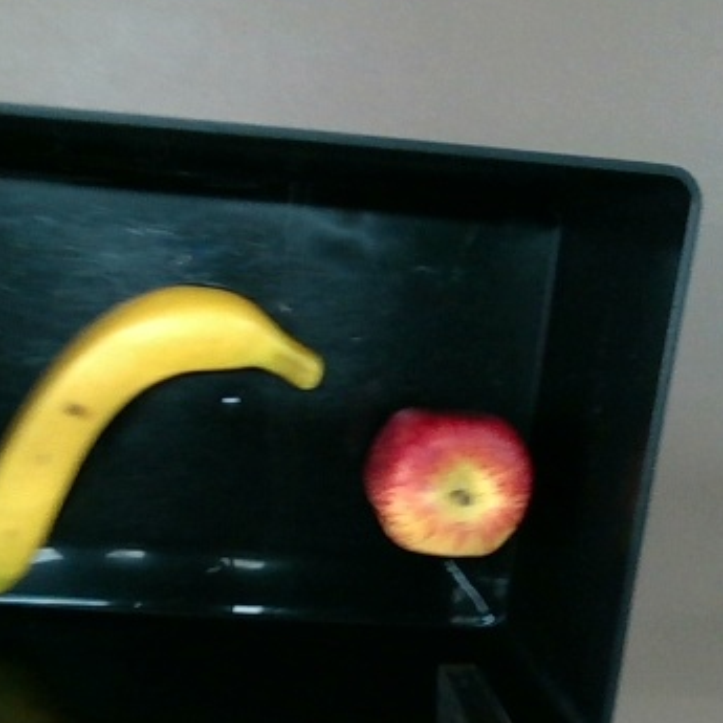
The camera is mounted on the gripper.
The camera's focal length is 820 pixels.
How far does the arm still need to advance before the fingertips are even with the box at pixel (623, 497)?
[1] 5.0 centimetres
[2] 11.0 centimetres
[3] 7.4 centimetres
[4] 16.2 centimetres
4
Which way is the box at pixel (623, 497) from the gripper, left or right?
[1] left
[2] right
2
